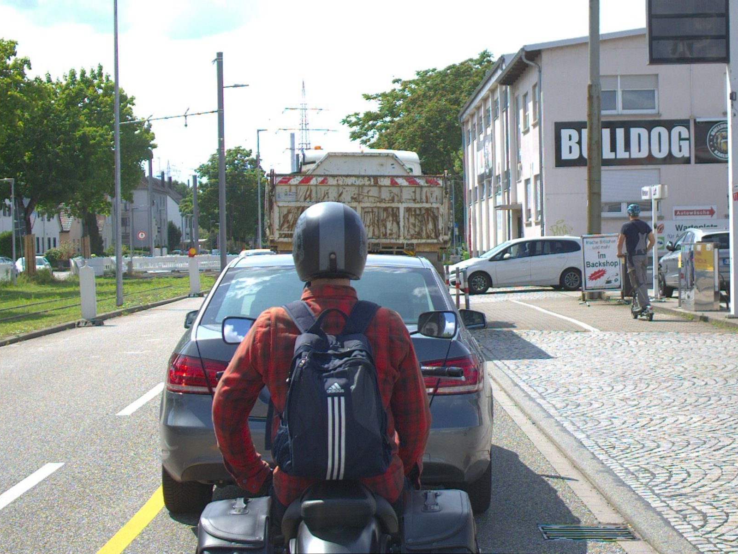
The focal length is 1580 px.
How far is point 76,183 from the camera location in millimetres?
73016

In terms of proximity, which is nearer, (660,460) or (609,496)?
(609,496)

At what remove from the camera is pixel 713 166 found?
1946 inches

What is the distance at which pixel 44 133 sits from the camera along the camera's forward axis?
71785 millimetres

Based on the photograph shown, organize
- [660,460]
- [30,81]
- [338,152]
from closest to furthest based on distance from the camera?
[660,460] → [338,152] → [30,81]

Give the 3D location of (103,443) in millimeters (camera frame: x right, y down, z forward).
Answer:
(-2064, 1287, 12333)

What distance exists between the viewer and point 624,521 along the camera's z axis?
8964 mm

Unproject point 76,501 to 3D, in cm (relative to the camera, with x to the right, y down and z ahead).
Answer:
(-176, 134, 957)

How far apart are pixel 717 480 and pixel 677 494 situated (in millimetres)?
416

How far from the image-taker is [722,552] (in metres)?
7.82

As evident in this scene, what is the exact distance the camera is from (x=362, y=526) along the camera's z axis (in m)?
4.51

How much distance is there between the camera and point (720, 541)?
319 inches

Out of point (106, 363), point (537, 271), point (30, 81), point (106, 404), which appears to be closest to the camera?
point (106, 404)

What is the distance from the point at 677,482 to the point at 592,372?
8.10 meters

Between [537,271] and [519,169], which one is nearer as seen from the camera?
[537,271]

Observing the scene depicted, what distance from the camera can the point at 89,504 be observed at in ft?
30.8

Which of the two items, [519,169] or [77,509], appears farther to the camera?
[519,169]

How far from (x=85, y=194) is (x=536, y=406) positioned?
61.1 metres

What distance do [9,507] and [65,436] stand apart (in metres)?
3.54

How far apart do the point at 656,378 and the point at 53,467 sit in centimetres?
795

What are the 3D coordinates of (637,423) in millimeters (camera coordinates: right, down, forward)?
(2241, 1217, 13188)

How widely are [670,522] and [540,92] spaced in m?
47.2

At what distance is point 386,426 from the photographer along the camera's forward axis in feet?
15.0
